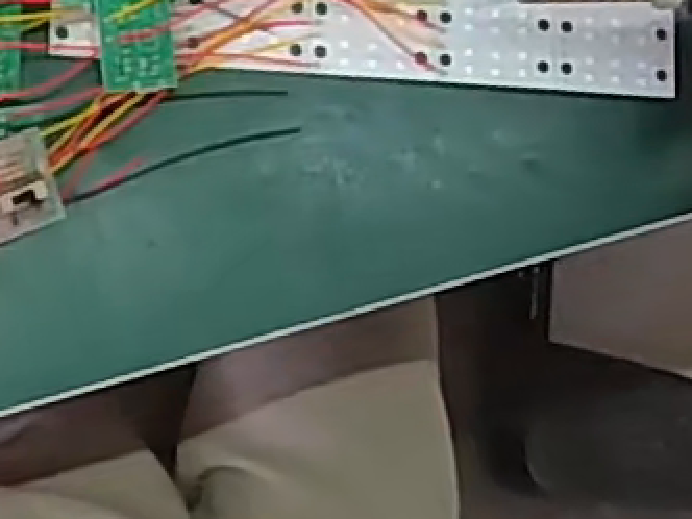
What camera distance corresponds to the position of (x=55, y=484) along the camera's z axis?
1.837ft

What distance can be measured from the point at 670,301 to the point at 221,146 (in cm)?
64.8

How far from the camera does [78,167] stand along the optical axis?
399 millimetres

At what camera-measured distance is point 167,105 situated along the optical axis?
1.340 feet

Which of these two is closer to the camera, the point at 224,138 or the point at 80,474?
the point at 224,138

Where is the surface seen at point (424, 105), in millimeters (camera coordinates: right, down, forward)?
(28, -56, 427)

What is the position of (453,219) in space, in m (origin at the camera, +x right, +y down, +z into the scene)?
(0.039, -0.014, 0.428)

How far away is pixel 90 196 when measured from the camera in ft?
1.313

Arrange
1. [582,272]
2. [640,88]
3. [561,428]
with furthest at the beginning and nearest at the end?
1. [561,428]
2. [582,272]
3. [640,88]

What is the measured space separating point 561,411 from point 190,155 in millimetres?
857

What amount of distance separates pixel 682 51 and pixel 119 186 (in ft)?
0.700

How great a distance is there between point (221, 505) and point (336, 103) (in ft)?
0.749

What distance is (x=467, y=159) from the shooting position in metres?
0.428

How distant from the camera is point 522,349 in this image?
120.3 centimetres

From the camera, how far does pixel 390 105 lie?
425mm

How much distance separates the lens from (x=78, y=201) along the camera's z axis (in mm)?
399

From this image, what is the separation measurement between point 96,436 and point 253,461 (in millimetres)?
91

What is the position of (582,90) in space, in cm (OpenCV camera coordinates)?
(8.6, -6.2, 43.7)

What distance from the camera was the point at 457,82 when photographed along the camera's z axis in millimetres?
428

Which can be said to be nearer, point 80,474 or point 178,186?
point 178,186

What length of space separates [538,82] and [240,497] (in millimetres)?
242

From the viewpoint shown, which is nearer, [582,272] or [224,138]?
[224,138]

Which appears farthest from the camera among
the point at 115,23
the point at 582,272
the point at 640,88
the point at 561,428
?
the point at 561,428
